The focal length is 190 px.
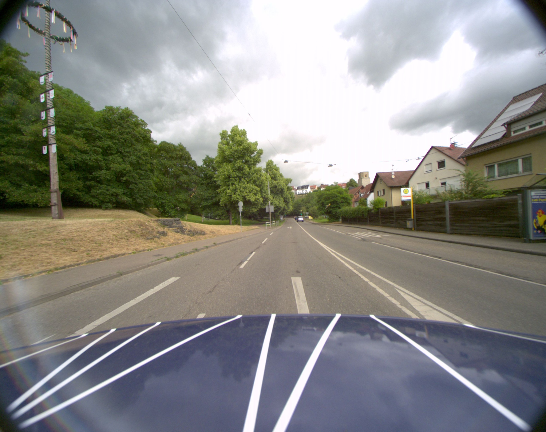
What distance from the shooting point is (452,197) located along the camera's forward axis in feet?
41.6

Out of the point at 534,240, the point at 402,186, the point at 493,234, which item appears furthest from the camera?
the point at 402,186

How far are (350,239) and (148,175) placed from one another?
100 ft

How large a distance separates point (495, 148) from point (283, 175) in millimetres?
42370

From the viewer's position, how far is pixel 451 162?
85.2 feet

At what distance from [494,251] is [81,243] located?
1660cm

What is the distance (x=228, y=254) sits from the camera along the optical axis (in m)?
9.25

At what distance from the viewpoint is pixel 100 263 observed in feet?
22.8

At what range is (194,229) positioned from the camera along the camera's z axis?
14.0 m

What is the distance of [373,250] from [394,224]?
34.7 ft

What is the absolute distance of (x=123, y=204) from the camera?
2686 cm

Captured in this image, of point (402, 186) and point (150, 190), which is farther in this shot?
point (402, 186)

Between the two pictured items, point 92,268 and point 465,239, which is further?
point 465,239

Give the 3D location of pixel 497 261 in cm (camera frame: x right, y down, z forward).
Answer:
(776, 148, 667)

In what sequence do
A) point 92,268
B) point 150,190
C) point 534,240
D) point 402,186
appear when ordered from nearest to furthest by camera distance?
point 92,268, point 534,240, point 150,190, point 402,186

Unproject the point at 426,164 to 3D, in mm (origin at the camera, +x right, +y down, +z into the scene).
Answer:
(23261, -8201, 29182)

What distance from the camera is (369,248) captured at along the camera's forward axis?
10.4 m

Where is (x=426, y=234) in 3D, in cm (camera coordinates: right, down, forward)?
(1091, 115, 1374)

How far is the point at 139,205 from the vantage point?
29.6 metres

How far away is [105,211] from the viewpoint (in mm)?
23531

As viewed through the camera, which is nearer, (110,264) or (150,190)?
(110,264)

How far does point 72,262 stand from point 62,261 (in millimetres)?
246

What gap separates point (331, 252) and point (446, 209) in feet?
29.2
